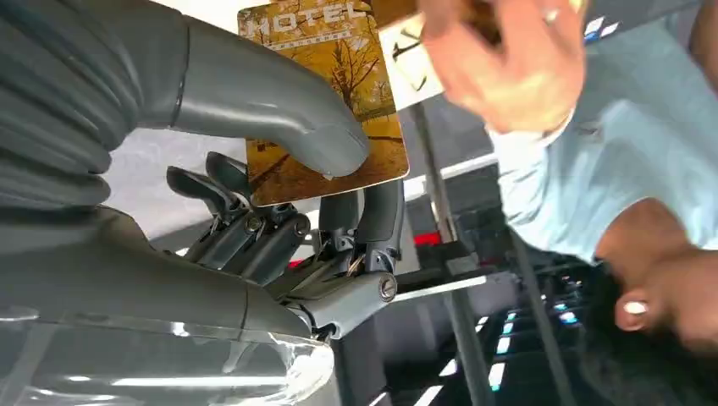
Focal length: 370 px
From the camera's viewpoint, the farther of the point at x=122, y=167 and the point at x=479, y=155 is the point at x=479, y=155.
Of the point at x=138, y=177 and the point at x=141, y=145, the lower depth value goes to the point at x=141, y=145.
Between the point at x=122, y=167 and the point at x=138, y=177, the distance is 0.2m.
The image puts the point at x=125, y=201 at a depth of 2.7m.
The depth of the point at x=412, y=203 is 3.8m.
In camera coordinates, the point at x=173, y=241 has a depth of 3.5m.
Straight-line distance, the point at x=125, y=201 to the point at x=173, y=241: 0.9m.
As the crow flies, the point at x=479, y=155 to the point at x=412, y=203 is 0.8m.
